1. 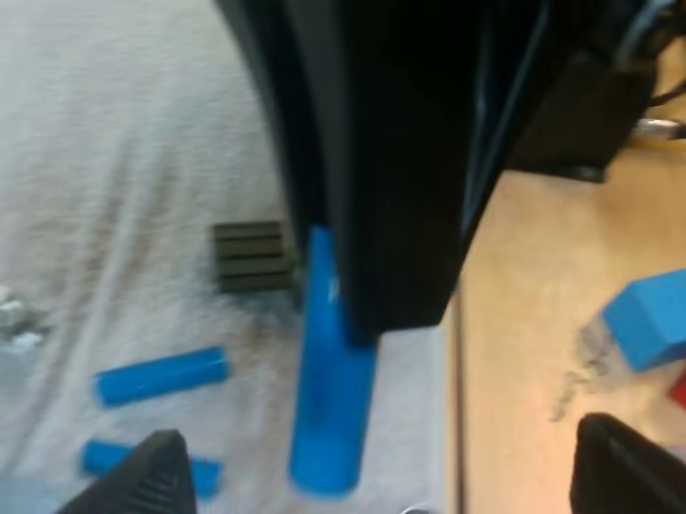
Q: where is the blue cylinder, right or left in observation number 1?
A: Left.
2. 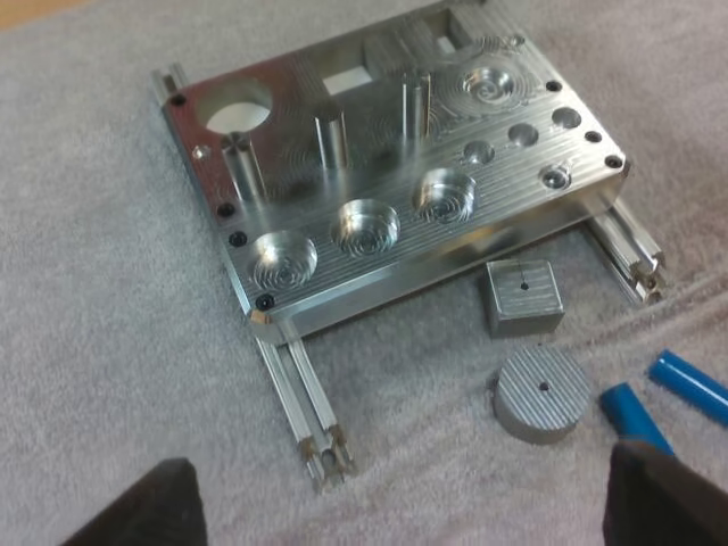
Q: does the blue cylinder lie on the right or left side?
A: Right.
